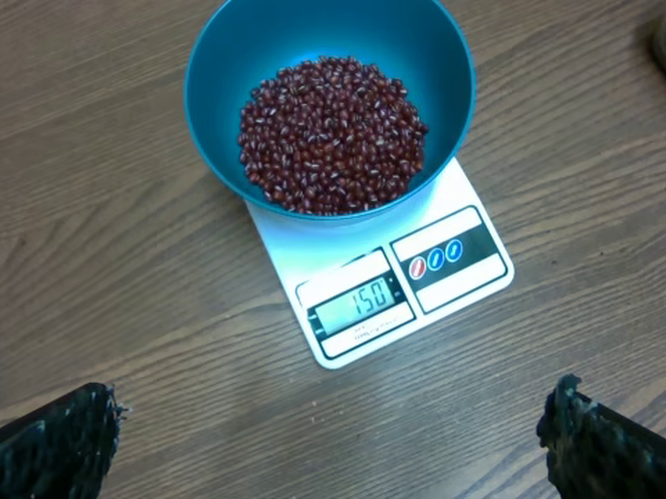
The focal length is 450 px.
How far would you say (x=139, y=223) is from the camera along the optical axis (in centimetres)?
35.1

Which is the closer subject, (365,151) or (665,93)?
(365,151)

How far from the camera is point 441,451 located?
11.89 inches

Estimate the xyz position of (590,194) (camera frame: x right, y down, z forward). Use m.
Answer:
(0.197, -0.042, 0.341)

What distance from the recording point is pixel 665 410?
30.2 cm

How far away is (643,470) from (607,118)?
1.191 ft

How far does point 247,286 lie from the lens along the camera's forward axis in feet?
1.098

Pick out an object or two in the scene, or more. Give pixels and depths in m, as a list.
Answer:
- scale (447, 264): 0.315 m
- bowl (217, 83): 0.288 m
- display (362, 300): 0.312 m

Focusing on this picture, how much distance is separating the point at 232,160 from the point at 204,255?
0.083 m

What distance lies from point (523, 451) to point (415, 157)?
8.28 inches

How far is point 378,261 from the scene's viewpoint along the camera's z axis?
315 mm

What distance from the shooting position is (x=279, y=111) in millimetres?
312

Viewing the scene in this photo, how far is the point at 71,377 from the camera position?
1.062 ft

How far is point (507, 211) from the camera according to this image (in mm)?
341

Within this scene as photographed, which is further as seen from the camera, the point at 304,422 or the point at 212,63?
the point at 304,422

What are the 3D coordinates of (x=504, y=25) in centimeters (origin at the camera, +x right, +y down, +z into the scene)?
(14.6, -19.1, 38.1)

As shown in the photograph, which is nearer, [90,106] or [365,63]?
[365,63]

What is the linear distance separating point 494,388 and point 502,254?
0.094 metres
